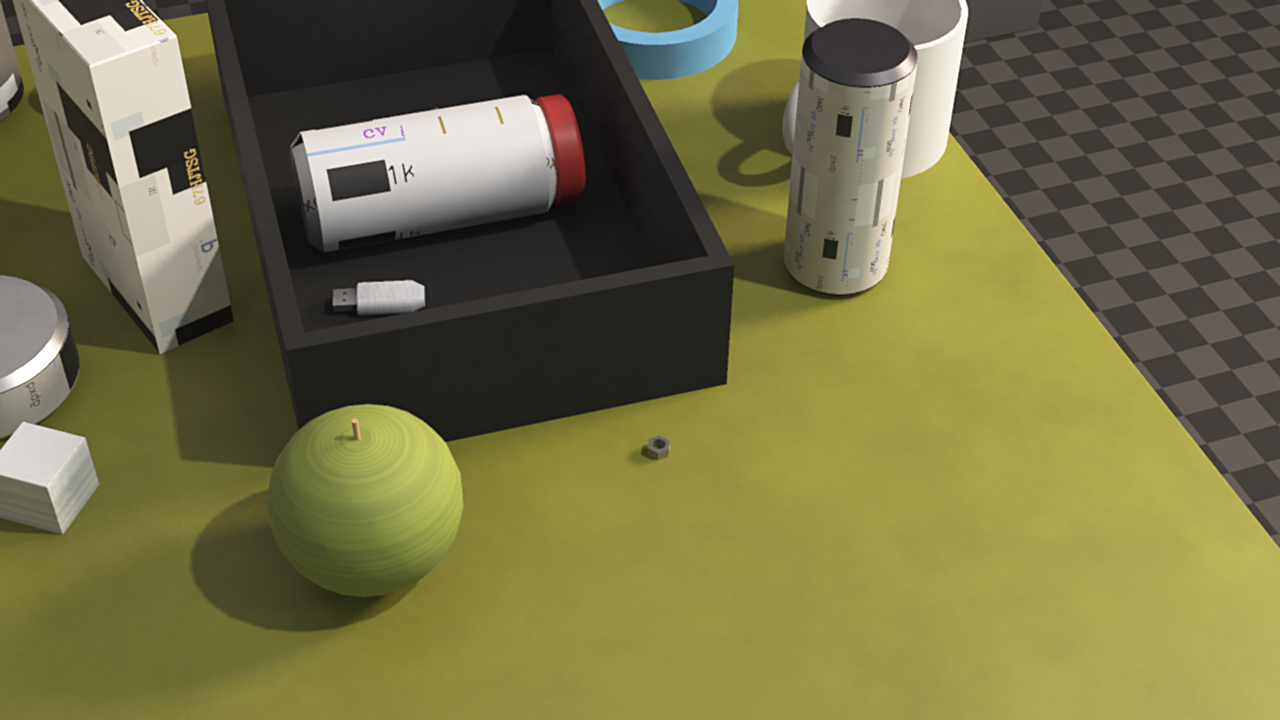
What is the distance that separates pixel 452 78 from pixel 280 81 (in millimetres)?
97

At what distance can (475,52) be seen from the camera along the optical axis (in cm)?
102.3

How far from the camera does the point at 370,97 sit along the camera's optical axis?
39.35 inches

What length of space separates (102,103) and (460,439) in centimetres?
21.5

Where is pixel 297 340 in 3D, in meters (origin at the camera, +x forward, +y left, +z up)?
(0.750, 0.145, 0.008)

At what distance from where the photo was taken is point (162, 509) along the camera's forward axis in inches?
30.71

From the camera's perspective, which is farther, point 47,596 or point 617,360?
point 617,360

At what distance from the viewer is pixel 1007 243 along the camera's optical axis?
3.012ft

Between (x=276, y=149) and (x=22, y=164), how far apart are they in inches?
5.37

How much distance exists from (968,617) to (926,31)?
0.368 metres

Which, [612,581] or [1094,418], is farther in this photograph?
[1094,418]

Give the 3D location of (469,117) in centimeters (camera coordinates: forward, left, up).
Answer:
(88.4, 8.5, 12.1)

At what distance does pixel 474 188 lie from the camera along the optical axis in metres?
0.879

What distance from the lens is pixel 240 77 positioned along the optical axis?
2.914 ft

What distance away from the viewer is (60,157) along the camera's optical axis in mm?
848

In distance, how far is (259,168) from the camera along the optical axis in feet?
2.739

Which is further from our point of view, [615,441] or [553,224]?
[553,224]

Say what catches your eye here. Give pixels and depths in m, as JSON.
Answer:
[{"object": "box", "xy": [129, 160], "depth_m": 0.775}, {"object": "block", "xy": [45, 477], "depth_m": 0.751}]
